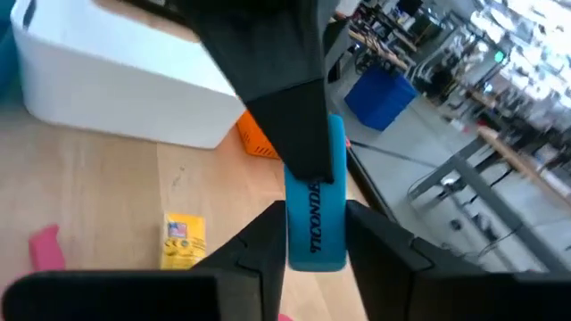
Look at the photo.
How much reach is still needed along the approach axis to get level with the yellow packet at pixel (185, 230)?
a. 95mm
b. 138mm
a
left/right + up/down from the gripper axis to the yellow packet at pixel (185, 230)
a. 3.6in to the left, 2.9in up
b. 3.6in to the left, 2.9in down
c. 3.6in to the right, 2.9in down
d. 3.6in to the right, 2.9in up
b
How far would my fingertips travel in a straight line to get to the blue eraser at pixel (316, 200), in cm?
1.5cm
